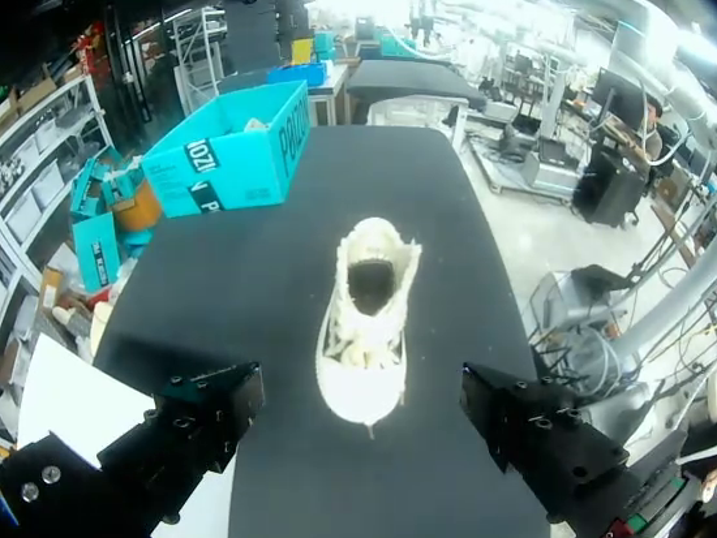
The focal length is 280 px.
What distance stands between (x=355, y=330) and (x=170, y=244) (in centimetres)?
43.1

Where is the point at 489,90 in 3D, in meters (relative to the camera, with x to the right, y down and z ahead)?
(1.597, -2.191, 2.574)

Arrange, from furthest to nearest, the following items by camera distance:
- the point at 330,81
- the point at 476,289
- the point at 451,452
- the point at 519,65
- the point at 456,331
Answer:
the point at 519,65, the point at 330,81, the point at 476,289, the point at 456,331, the point at 451,452

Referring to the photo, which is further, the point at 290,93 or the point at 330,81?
the point at 330,81

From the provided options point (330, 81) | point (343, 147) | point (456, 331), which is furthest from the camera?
point (330, 81)

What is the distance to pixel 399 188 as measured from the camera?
1.723ft

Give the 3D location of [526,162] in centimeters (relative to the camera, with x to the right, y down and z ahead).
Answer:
(125.1, -80.4, 167.8)

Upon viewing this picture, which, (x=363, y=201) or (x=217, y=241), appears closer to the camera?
(x=217, y=241)

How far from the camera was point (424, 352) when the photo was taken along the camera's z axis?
12.44 inches

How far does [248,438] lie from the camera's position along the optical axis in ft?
0.822

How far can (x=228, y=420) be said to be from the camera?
0.073 m

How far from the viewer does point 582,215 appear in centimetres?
162.3

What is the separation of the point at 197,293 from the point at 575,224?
7.373 ft

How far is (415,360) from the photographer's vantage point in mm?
310

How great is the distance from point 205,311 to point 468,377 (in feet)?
1.228

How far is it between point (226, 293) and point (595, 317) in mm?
1203

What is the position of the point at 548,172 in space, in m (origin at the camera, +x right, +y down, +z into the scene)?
(1.339, -0.687, 1.528)

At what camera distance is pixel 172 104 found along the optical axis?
2.557 meters

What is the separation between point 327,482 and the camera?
222 millimetres

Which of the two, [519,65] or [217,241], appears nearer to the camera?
[217,241]

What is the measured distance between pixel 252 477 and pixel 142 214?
1578 mm

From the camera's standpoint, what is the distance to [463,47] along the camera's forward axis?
2716 millimetres

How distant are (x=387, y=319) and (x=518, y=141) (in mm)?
2328
